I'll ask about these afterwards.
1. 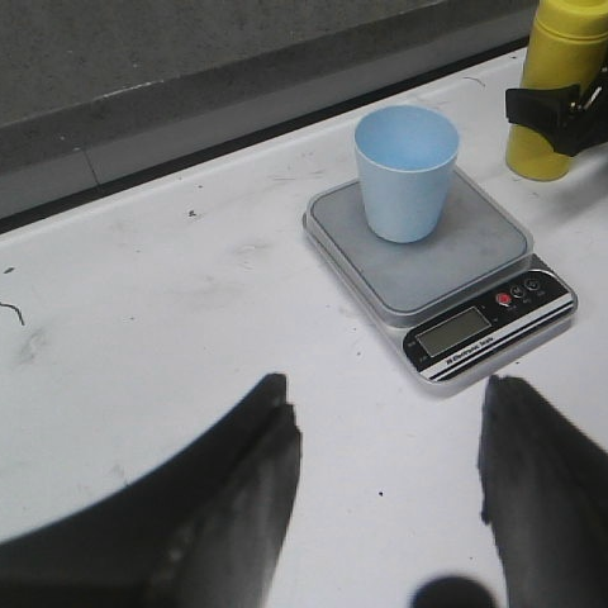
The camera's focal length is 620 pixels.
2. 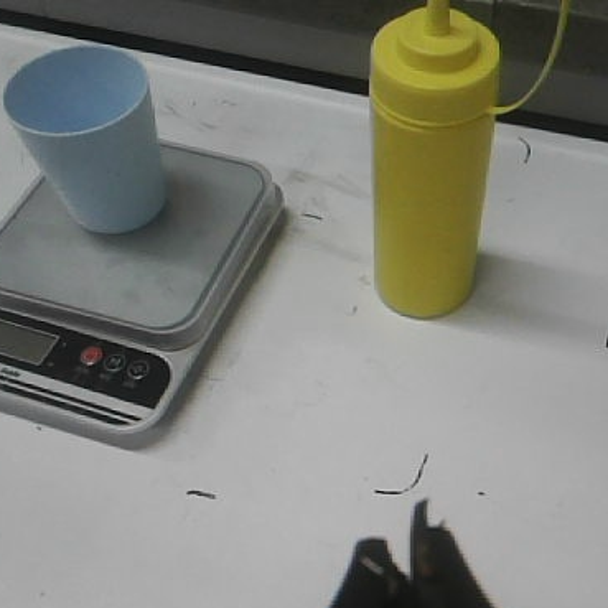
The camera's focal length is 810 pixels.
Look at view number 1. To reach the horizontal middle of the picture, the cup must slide left.
